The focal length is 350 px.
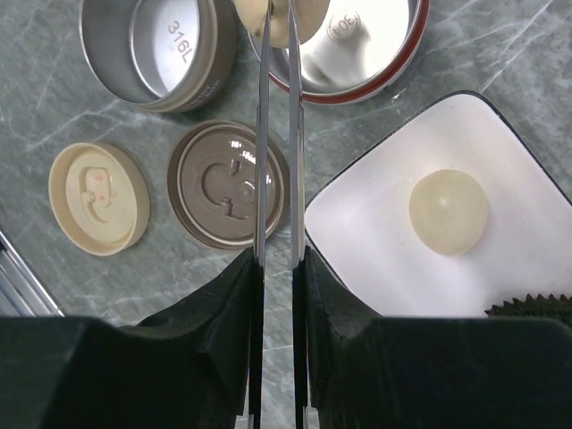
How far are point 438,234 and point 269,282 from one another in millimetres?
159

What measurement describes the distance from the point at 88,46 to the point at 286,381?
34.6 centimetres

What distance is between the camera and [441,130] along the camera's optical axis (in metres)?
0.235

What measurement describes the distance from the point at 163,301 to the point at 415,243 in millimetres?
269

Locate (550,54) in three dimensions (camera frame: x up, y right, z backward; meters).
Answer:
(0.102, 0.167, -0.225)

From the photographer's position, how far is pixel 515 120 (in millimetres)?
239

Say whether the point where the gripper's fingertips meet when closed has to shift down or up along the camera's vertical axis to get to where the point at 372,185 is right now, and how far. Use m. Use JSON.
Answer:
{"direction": "up", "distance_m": 0.039}

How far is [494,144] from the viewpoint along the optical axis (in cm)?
22.5

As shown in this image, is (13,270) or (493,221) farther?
(13,270)

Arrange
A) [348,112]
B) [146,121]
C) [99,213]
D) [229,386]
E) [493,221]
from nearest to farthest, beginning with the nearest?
[229,386] < [493,221] < [348,112] < [146,121] < [99,213]

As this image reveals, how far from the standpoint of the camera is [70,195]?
1.242 ft

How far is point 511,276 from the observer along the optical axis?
250 mm

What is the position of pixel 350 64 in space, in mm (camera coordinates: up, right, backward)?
(108, 43, -257)

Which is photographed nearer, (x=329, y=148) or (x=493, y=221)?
(x=493, y=221)

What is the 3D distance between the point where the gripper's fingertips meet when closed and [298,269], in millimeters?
29

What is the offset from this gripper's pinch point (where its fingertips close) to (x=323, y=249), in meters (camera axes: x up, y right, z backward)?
(-0.010, 0.029, -0.125)

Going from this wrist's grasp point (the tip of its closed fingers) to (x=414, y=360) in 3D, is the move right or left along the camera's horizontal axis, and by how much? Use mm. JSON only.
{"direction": "right", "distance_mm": 16}

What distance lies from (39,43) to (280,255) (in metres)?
0.329

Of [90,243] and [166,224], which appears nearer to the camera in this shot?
[166,224]

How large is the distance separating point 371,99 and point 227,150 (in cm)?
12.7

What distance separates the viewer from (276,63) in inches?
8.46

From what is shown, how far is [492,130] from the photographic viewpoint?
0.222 meters

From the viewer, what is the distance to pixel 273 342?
1.130 ft

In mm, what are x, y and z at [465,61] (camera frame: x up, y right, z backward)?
(105, 119, -241)

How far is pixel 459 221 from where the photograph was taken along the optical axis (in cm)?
22.9

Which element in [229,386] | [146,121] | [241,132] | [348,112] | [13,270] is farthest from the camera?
[13,270]
